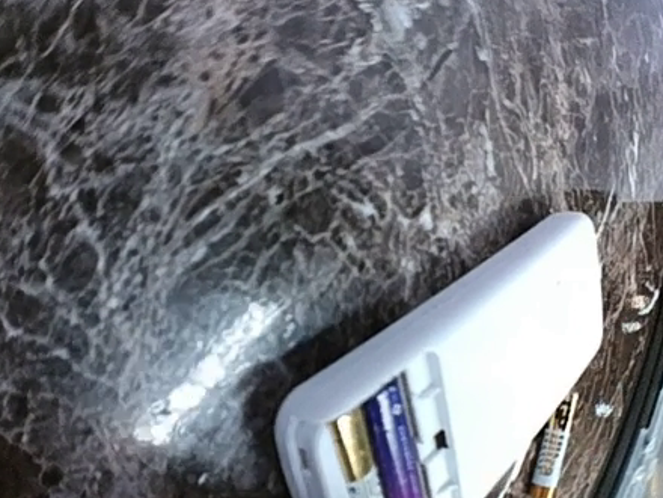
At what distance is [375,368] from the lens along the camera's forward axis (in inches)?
3.76

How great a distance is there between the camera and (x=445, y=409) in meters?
0.103

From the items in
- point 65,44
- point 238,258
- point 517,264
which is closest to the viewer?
point 65,44

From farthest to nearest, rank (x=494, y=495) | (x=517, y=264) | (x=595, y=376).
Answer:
(x=595, y=376) > (x=494, y=495) > (x=517, y=264)

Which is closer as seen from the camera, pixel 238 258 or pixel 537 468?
pixel 238 258

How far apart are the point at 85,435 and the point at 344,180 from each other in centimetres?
7.0

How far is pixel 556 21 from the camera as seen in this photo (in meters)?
0.190

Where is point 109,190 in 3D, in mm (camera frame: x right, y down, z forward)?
(-34, -9, 75)

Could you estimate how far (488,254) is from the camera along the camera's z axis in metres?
0.147

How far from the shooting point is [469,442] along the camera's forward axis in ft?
0.357

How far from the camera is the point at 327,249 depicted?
0.105 m

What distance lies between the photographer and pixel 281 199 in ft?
0.319

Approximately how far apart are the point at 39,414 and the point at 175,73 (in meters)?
0.059

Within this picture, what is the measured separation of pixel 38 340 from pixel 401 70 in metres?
0.099

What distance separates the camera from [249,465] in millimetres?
91

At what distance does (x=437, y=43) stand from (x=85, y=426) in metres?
0.123

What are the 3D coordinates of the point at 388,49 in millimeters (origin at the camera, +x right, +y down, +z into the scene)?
(14, -48, 118)

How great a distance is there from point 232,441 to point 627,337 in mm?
246

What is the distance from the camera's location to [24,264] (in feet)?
0.217

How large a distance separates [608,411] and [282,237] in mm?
224

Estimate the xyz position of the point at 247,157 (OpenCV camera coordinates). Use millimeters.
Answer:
(-15, -17, 92)

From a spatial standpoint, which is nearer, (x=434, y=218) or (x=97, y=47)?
(x=97, y=47)

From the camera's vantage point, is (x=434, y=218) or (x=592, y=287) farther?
(x=592, y=287)
